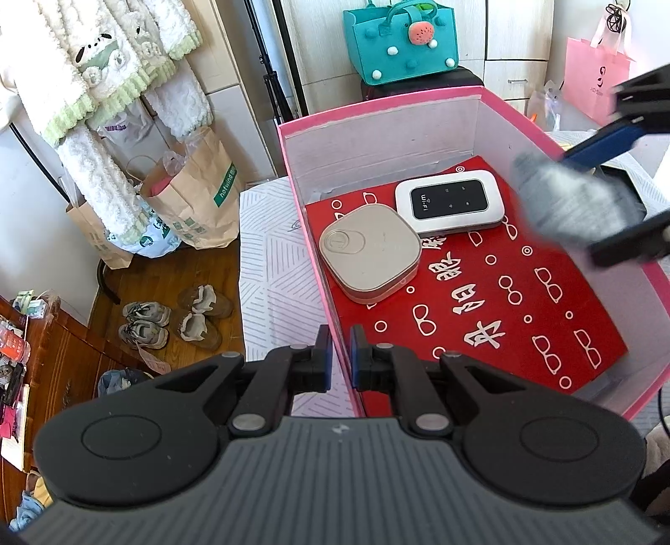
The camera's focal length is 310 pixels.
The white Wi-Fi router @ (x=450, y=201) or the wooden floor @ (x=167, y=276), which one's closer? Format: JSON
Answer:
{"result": "white Wi-Fi router"}
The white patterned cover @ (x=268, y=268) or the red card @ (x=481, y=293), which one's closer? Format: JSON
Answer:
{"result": "red card"}
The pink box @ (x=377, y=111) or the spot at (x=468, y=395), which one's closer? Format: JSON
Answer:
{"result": "spot at (x=468, y=395)"}
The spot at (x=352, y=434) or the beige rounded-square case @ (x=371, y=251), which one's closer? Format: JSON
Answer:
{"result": "spot at (x=352, y=434)"}
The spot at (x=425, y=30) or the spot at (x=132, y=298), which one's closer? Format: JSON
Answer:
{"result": "spot at (x=425, y=30)"}
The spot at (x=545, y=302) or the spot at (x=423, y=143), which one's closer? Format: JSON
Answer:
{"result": "spot at (x=545, y=302)"}
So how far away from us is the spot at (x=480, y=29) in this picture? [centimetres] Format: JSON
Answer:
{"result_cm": 80.5}
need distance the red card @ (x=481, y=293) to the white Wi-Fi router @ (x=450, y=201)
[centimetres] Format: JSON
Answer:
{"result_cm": 9.1}
